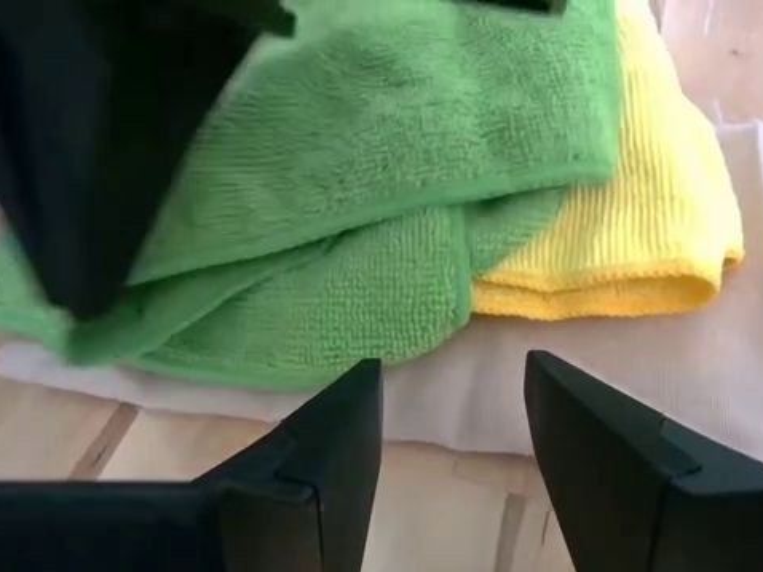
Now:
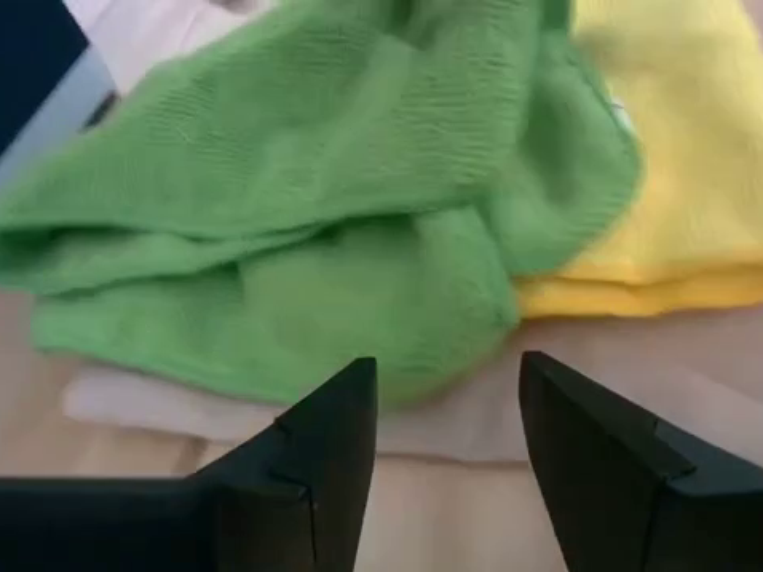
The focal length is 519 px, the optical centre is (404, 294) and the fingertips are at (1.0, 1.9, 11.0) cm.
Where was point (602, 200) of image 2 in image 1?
[530, 214]
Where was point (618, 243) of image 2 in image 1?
[535, 254]
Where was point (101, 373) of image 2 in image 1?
[34, 341]
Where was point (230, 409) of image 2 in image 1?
[175, 387]
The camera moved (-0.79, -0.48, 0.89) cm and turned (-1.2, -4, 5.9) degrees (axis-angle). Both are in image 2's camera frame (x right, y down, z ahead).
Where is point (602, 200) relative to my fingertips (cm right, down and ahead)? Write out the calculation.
Match in image 1: (530, 214)
Lens distortion: small
Corrected for the turn = (530, 214) rotated by (1.2, 4, -5.9) degrees = (560, 186)
Parallax in x = 560 − 602 = -42 px
Pixels from centre = 560 − 404 = 156 px
Depth = (focal length × move right − pixels from centre × move ahead) ÷ parallax = (519 × (-0.79) − 156 × 0.89) ÷ (-42) = (-410.01 − 138.84) ÷ (-42) = -548.85 ÷ (-42) = 13.1 cm
Right of the camera = (x − centre x) × depth ÷ focal length = (602 − 404) × 13.1 ÷ 519 = 5.0 cm
Down from the camera = (y − centre y) × depth ÷ focal length = (200 − 294) × 13.1 ÷ 519 = -2.4 cm
Offset = (right, down, depth) − fingertips = (5.0, -2.4, 13.1) − (1.0, 1.9, 11.0) = (4.0, -4.3, 2.1) cm
Between the fingers? no
